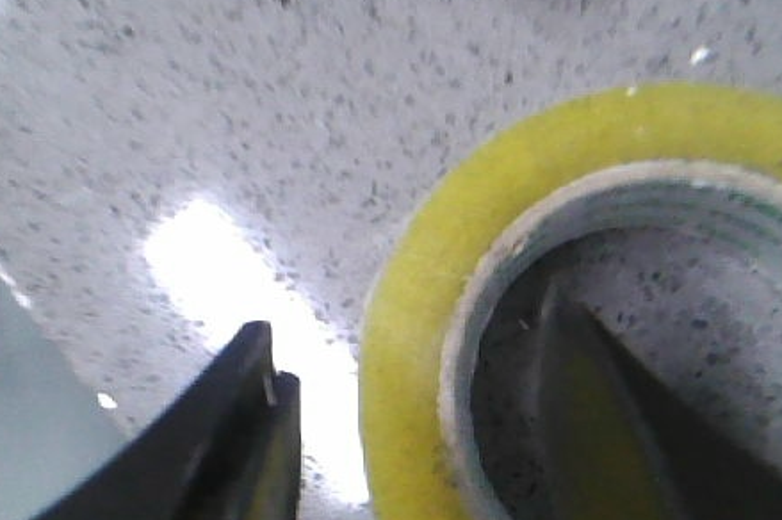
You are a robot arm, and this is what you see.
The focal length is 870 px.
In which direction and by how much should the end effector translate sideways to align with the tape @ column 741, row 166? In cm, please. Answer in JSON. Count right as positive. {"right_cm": 5.7}
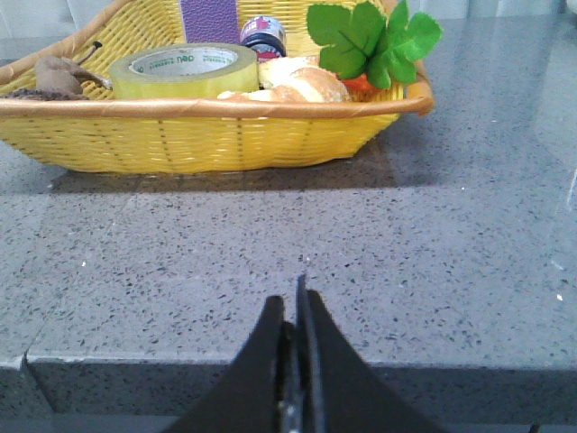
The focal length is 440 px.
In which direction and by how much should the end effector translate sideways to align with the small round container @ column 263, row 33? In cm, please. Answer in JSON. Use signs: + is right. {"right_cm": -2.6}
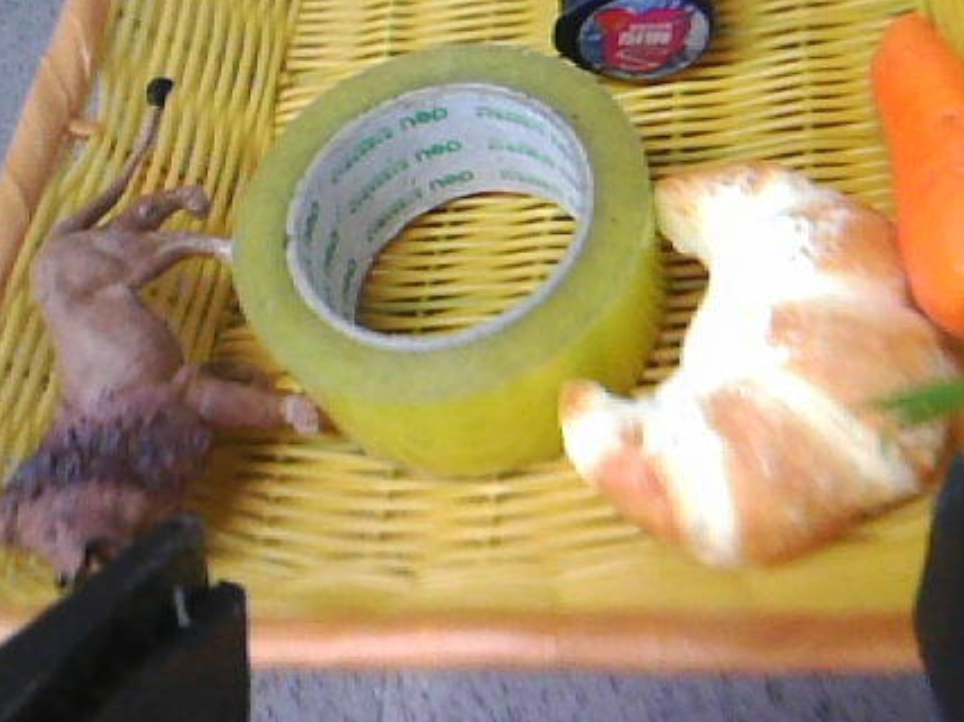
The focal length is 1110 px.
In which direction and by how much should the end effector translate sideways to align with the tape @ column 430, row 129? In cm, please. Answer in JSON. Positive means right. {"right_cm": -3.9}
